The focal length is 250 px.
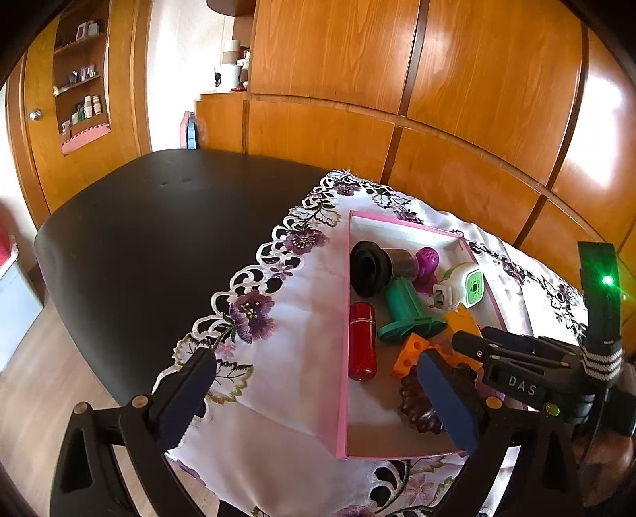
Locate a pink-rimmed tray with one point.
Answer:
(343, 350)

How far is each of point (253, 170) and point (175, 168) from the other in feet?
0.711

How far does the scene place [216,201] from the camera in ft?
1.266

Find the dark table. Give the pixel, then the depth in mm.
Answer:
[159,231], 316 mm

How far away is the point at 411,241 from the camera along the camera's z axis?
347mm

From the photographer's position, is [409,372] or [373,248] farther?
[373,248]

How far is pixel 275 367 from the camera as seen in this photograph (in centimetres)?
19.8

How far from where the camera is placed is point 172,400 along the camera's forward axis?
0.066m

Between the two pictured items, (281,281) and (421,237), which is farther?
(421,237)

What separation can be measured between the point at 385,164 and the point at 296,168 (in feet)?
0.668

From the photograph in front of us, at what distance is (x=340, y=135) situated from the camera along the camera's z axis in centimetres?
49.2

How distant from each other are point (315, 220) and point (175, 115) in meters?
1.508

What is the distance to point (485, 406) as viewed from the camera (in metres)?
0.062

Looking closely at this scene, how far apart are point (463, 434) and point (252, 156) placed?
662 mm

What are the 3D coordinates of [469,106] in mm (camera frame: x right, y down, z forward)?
(311, -350, 330)

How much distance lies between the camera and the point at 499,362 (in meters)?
0.112

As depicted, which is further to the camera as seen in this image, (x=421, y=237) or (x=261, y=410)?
(x=421, y=237)

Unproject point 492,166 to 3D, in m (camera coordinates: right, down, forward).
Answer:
(0.384, -0.245, 0.388)

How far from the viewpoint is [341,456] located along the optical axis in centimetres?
13.4
